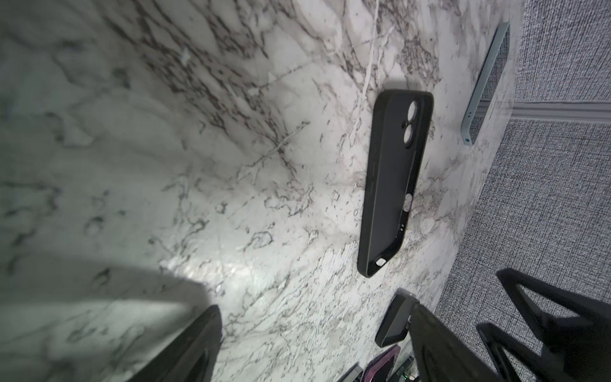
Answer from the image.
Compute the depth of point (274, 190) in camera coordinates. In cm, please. In this image, the depth of point (274, 190) is roughly 11 cm.
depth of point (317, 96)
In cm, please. Relative to the camera, point (317, 96) sits at a depth of 11 cm.
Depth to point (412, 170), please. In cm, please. In camera coordinates, point (412, 170) has a depth of 21 cm.
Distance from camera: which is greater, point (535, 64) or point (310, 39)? Of point (535, 64) and point (310, 39), the one sitting further away is point (535, 64).
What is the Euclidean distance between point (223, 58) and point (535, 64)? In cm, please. The Euclidean distance from point (223, 58) to point (535, 64) measures 78 cm.
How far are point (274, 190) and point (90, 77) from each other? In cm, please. The real-world distance between point (274, 190) and point (90, 77) is approximately 7 cm.
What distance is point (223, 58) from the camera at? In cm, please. The range from the camera to point (223, 58) is 8 cm.
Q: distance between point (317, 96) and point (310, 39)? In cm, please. A straight line from point (317, 96) to point (310, 39) would be 2 cm long.
